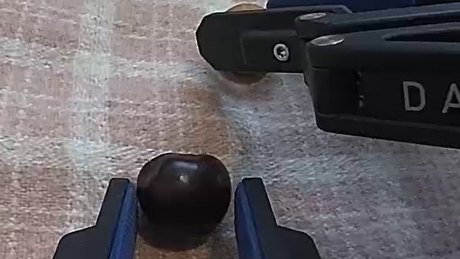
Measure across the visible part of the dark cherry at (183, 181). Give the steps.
True size ≈ 1.9 cm
Edges: (182, 228), (185, 153)
Size in the image = √((185 − 182)² + (228 − 153)²) = 75 px
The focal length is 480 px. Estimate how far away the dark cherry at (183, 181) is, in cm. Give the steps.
Depth = focal length × true size / size in the image = 480 × 1.9 / 75 = 12.2 cm
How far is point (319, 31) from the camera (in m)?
0.105
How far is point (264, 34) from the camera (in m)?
0.130
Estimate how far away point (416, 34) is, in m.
0.079
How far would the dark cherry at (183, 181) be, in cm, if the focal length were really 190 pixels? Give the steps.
Depth = focal length × true size / size in the image = 190 × 1.9 / 75 = 4.8 cm
